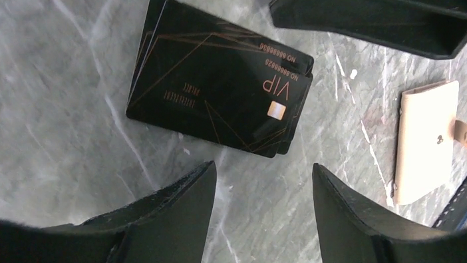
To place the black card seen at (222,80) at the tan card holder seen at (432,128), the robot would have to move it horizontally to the right in the image.
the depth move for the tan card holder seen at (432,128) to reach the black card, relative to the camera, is closer
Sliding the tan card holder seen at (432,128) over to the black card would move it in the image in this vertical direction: up.
